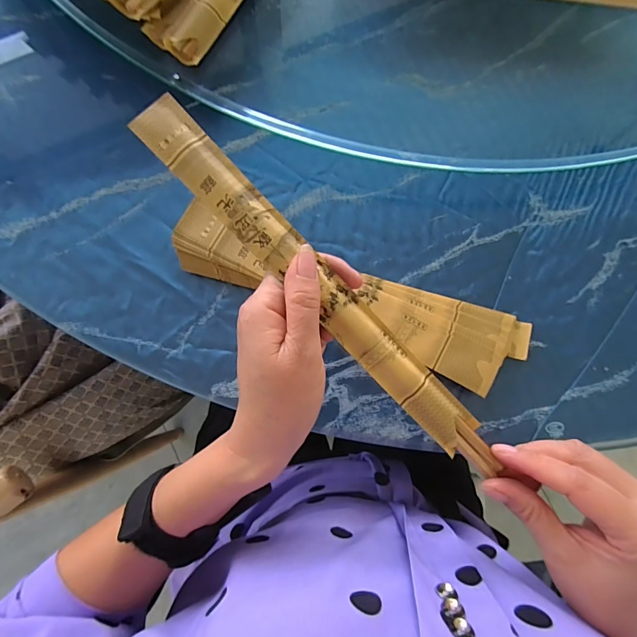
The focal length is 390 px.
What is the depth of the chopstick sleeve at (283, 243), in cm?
22.6
